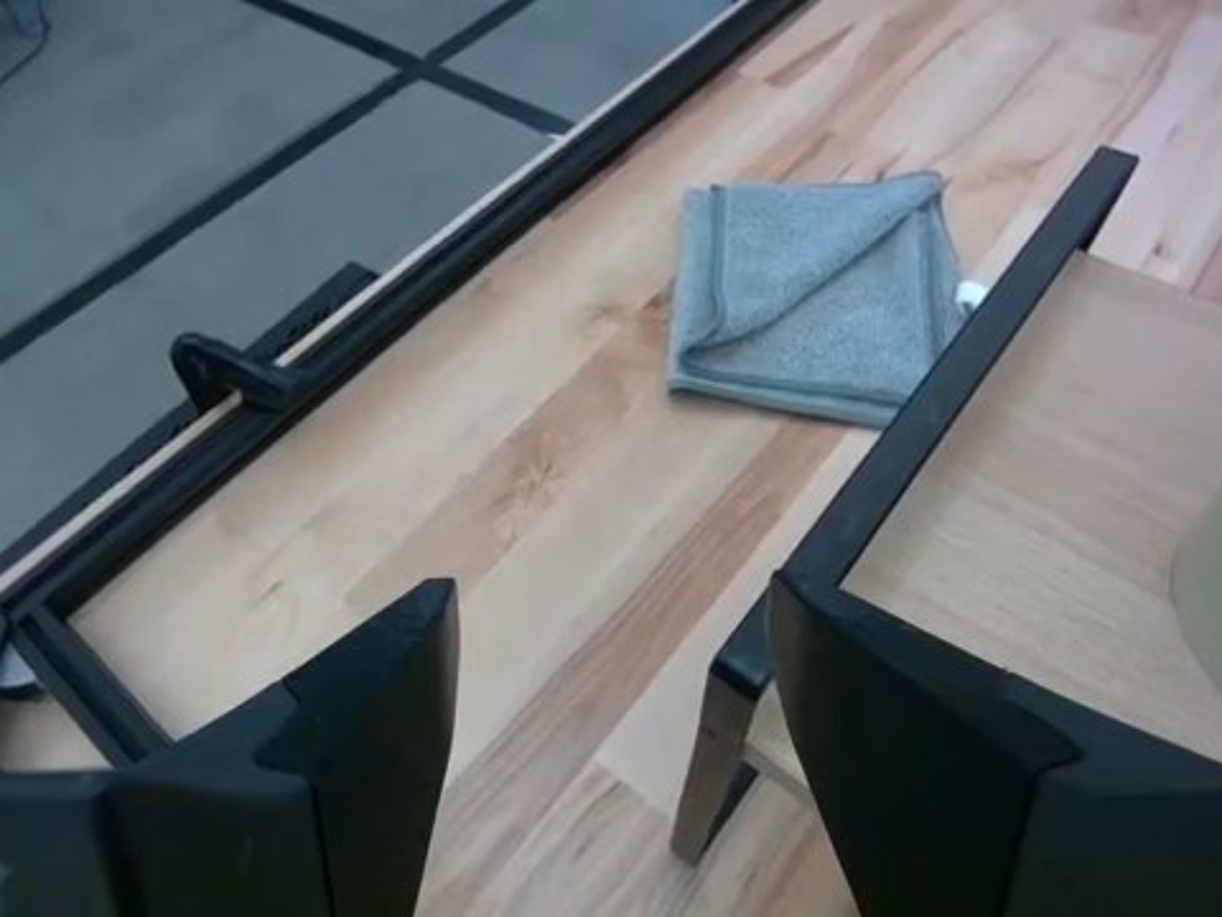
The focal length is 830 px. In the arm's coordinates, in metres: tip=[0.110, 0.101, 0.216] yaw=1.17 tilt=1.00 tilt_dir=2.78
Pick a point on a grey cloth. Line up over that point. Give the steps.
Grey cloth: at (815, 314)
Spot straight below the gripper: (600, 913)
Error right in the image ≈ 0.126 m
Error up in the image ≈ 0.278 m
Image right, in the arm's axes = (cos(yaw), sin(yaw)) = (cos(1.17), sin(1.17)) = (0.390, 0.921)
Image up, in the arm's axes = (-sin(yaw), cos(yaw)) = (-0.921, 0.390)
Move = error right × image right + error up × image up = 0.126 × (0.390, 0.921) + 0.278 × (-0.921, 0.390) = (-0.207, 0.224) m
Goal = tip + move = (0.110, 0.101) + (-0.207, 0.224) = (-0.097, 0.325) m
Length of the move = √((-0.207)² + 0.224²) = 0.305 m
Lined up before the move (within 0.02 m)? 0.305 ≥ 0.02, so no
